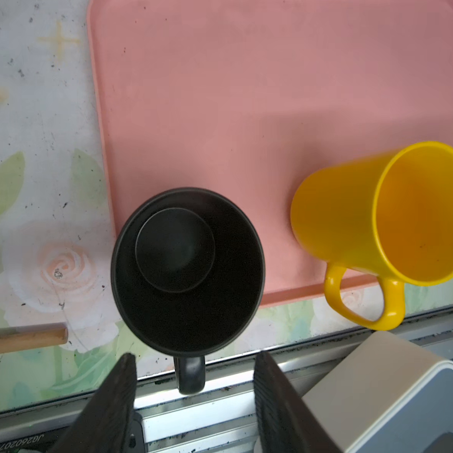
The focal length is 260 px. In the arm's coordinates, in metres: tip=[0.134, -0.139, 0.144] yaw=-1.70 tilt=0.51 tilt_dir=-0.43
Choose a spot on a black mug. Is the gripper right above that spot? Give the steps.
Black mug: pixel (187, 271)
Where the gripper would land: (169, 288)
Error right in the picture ≈ 0.015 m
Error up in the picture ≈ 0.014 m
Picture right, in the arm's axes = (cos(yaw), sin(yaw)) = (cos(-1.70), sin(-1.70)) = (-0.129, -0.992)
Picture up, in the arm's axes = (-sin(yaw), cos(yaw)) = (0.992, -0.129)
Move = error right × picture right + error up × picture up = 0.015 × (-0.129, -0.992) + 0.014 × (0.992, -0.129) = (0.012, -0.017) m
Target = tip + move = (0.134, -0.139) + (0.012, -0.017) = (0.146, -0.156) m
Distance to move = √(0.012² + (-0.017)²) = 0.021 m
Lined up (within 0.02 m)? 0.021 ≥ 0.02, so no
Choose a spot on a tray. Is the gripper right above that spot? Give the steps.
Tray: pixel (276, 100)
Where the gripper would land: (169, 288)
Error right in the picture ≈ 0.099 m
Error up in the picture ≈ 0.160 m
Picture right, in the arm's axes = (cos(yaw), sin(yaw)) = (cos(-1.70), sin(-1.70)) = (-0.129, -0.992)
Picture up, in the arm's axes = (-sin(yaw), cos(yaw)) = (0.992, -0.129)
Move = error right × picture right + error up × picture up = 0.099 × (-0.129, -0.992) + 0.160 × (0.992, -0.129) = (0.146, -0.119) m
Target = tip + move = (0.134, -0.139) + (0.146, -0.119) = (0.280, -0.258) m
Distance to move = √(0.146² + (-0.119)²) = 0.188 m
Lined up (within 0.02 m)? 0.188 ≥ 0.02, so no
